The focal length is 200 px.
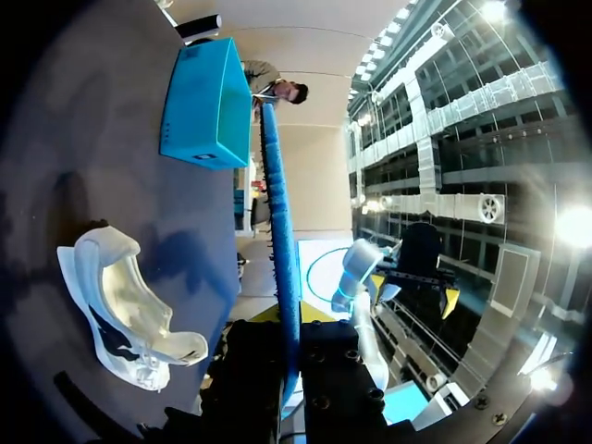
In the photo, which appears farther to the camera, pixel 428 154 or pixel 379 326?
pixel 379 326

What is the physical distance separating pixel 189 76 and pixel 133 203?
0.992 feet

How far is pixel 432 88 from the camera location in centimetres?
328.1

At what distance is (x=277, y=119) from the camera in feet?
7.818

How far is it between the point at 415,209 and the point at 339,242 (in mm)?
4103

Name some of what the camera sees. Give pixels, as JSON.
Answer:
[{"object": "shoe", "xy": [120, 315]}, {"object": "insole", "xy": [281, 250]}]

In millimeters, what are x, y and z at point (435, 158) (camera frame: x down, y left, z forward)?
(-1807, -3747, 3978)

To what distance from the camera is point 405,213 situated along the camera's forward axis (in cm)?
537.8

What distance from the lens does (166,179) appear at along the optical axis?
36.5cm

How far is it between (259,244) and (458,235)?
4.903 meters

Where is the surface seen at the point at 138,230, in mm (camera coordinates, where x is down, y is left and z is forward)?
(8, 285, 274)

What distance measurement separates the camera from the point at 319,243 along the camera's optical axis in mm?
2185

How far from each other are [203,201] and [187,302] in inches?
13.05

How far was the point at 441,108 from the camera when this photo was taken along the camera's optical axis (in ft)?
10.319

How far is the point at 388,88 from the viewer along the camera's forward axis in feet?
15.512

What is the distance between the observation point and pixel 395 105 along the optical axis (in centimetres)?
489.1

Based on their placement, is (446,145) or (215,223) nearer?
(215,223)

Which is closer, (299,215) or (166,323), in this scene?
(166,323)
